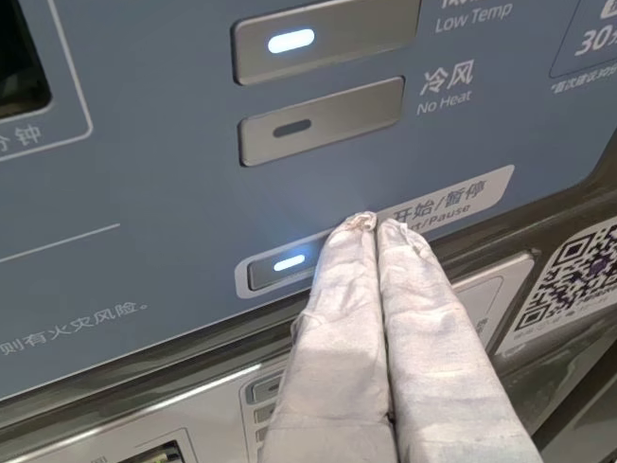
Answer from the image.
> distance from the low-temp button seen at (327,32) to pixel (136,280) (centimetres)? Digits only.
5.0
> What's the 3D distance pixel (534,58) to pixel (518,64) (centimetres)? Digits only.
0.4
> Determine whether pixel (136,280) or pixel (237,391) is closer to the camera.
pixel (136,280)
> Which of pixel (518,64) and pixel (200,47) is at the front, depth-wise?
pixel (200,47)
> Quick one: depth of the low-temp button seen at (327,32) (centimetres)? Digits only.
8.5
